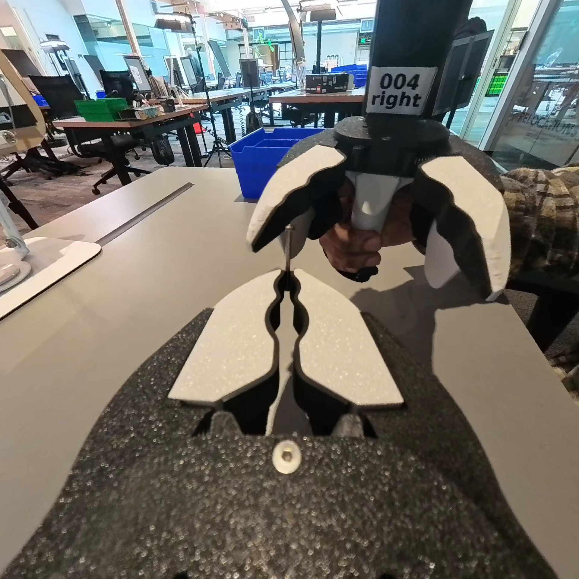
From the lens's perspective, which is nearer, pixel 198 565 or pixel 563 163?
pixel 198 565

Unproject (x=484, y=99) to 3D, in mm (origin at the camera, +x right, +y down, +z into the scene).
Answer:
(3046, -2962, 3796)

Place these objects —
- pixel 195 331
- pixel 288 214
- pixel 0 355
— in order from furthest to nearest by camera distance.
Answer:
1. pixel 0 355
2. pixel 288 214
3. pixel 195 331

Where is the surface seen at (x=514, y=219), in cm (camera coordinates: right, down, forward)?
(21.8, -6.8, 23.5)

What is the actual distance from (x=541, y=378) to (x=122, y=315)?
41.8 cm

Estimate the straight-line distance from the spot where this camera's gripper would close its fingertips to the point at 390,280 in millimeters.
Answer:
214

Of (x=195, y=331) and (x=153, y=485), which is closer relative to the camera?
(x=153, y=485)

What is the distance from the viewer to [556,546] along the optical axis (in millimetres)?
136

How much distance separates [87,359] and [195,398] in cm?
24.9

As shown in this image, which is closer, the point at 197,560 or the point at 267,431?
the point at 197,560

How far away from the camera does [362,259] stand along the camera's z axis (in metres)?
0.20

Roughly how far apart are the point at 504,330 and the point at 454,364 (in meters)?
0.08

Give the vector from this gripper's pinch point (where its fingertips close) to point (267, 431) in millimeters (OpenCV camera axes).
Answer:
(-16, 118, 42)

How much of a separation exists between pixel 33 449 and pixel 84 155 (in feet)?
10.89

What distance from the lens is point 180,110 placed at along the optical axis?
2.25m

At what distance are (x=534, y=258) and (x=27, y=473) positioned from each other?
475mm

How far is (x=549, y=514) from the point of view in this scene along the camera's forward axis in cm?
14.6

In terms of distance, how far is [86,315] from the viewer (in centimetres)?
28.3

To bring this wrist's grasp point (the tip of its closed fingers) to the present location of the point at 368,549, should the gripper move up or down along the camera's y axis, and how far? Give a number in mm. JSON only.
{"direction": "down", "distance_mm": 51}

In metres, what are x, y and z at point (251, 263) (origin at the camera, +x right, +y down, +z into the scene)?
(-0.056, -0.038, 0.352)

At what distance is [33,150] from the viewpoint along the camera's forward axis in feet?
10.04

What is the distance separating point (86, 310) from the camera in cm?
29.0

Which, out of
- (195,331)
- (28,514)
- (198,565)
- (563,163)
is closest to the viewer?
(198,565)

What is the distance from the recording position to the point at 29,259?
371 mm

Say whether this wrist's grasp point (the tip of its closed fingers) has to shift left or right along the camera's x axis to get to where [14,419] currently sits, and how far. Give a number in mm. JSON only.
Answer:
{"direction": "left", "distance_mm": 223}

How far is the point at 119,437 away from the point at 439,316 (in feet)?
0.95

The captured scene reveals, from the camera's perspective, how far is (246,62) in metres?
3.12
